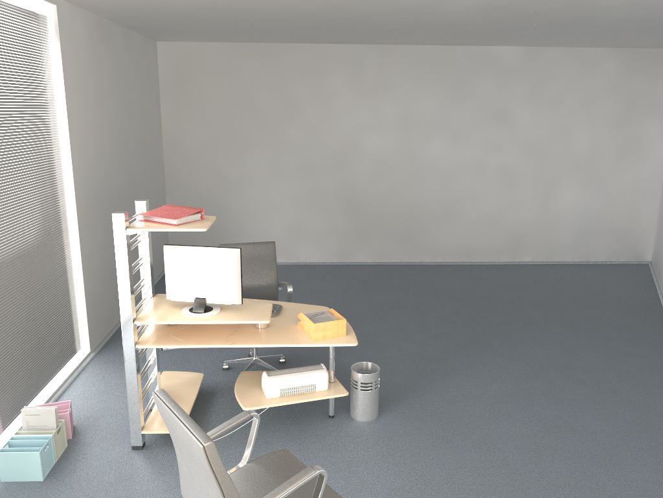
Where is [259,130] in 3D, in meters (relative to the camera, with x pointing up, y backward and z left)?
(1.60, -7.76, 0.98)

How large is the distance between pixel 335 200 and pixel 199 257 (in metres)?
4.52

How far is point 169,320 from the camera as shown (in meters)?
3.56

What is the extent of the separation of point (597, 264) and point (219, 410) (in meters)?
6.33

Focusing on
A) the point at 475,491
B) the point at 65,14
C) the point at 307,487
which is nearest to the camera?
the point at 307,487

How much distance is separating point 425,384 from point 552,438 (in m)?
1.07

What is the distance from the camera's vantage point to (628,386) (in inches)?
184

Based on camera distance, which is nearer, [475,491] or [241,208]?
[475,491]

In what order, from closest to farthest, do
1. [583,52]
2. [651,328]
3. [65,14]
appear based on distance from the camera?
[65,14], [651,328], [583,52]

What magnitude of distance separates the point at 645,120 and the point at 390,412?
6.16 m

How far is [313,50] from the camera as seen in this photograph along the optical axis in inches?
297

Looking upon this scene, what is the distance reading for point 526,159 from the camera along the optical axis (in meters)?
8.01

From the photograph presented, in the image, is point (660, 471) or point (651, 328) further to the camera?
point (651, 328)

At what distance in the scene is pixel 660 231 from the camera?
25.5 ft

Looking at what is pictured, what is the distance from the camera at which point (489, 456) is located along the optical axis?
3.71 m

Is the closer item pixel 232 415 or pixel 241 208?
pixel 232 415

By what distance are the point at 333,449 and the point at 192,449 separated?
6.01ft

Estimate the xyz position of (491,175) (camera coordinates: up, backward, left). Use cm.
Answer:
(103, -805, -224)

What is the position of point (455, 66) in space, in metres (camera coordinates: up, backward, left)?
(2.44, -7.67, -1.66)

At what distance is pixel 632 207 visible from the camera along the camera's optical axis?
8.24 m

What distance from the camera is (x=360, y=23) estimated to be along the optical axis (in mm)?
5700

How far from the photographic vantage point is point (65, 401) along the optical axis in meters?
3.97

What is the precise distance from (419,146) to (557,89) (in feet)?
6.59
